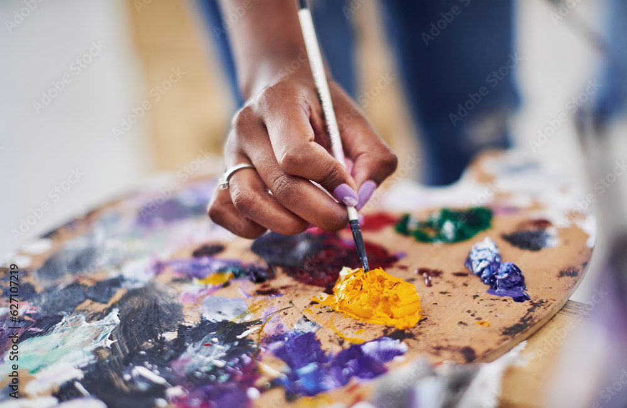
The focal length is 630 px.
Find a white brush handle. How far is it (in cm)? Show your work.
Position in the image: (323, 90)
Edge pixels: (304, 7), (355, 218)
Apparent size = √((355 − 304)² + (218 − 7)²) = 217 px
True size ≈ 11.0 cm
Distance = focal length × true size ÷ apparent size = 630 × 11.0 ÷ 217 = 31.9 cm
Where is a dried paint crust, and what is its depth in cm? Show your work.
Position in the image: (374, 298)
Edge pixels: (315, 297), (419, 308)
Apparent size = √((419 − 315)² + (308 − 297)²) = 105 px
True size ≈ 4.6 cm
Distance = focal length × true size ÷ apparent size = 630 × 4.6 ÷ 105 = 27.6 cm
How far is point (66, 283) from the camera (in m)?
0.33
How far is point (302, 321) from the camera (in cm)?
27.7
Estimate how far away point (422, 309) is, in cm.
27.6
